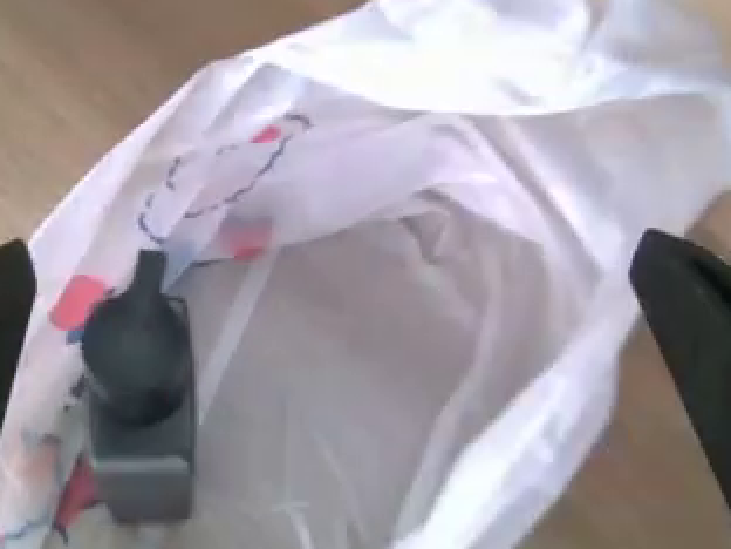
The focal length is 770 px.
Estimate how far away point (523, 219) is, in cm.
36.0
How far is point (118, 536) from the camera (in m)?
0.33
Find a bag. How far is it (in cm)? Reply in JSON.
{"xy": [399, 181], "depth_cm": 38.1}
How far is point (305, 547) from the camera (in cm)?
33.0
